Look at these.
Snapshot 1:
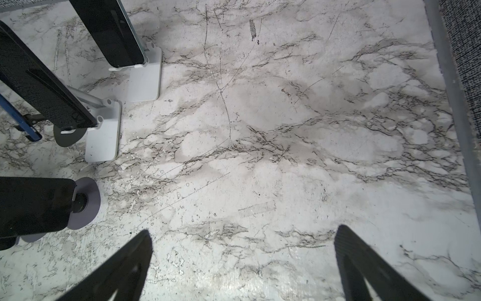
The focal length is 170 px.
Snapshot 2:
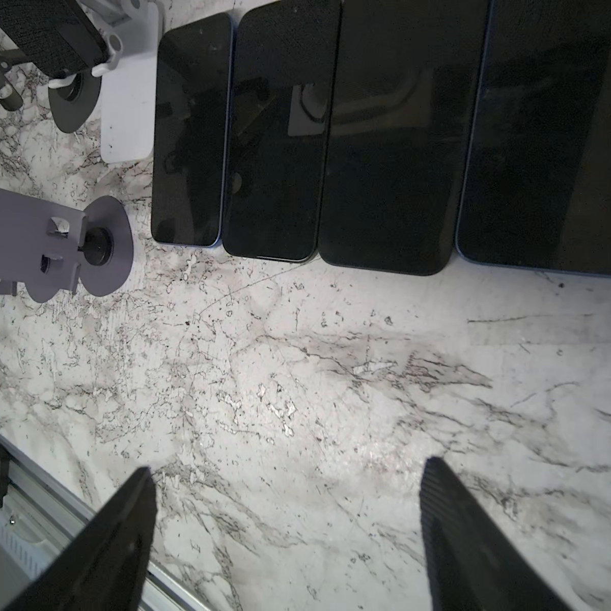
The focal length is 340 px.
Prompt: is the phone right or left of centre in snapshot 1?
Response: Left

